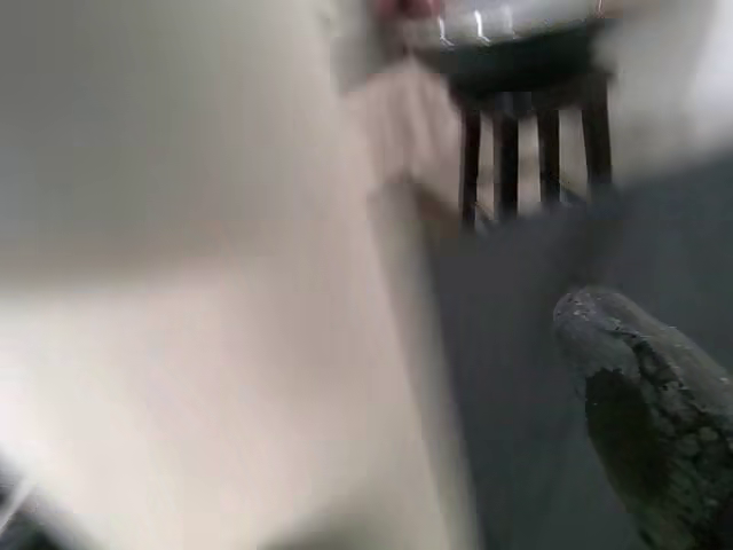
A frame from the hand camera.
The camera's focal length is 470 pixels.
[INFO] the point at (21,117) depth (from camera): 6.9 centimetres
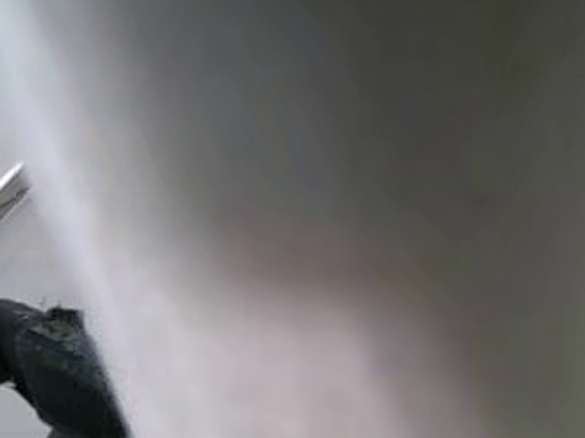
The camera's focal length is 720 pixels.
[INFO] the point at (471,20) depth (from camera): 3.9 centimetres
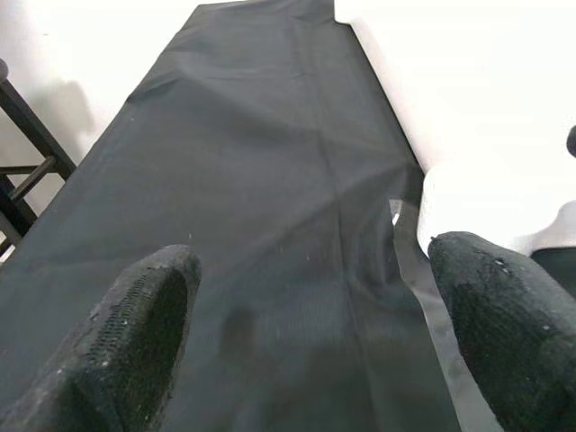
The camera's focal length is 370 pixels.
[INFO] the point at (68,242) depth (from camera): 21.0 centimetres
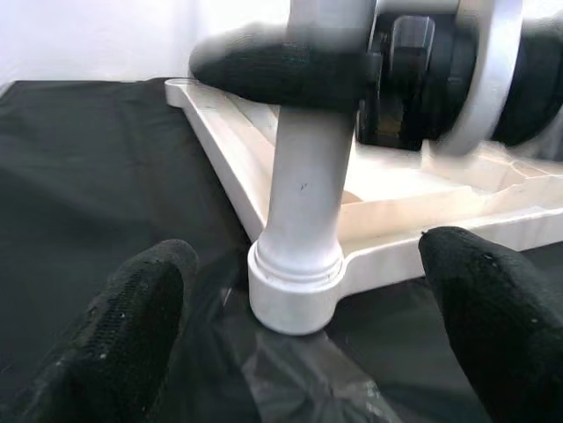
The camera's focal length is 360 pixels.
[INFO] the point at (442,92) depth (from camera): 10.8 centimetres
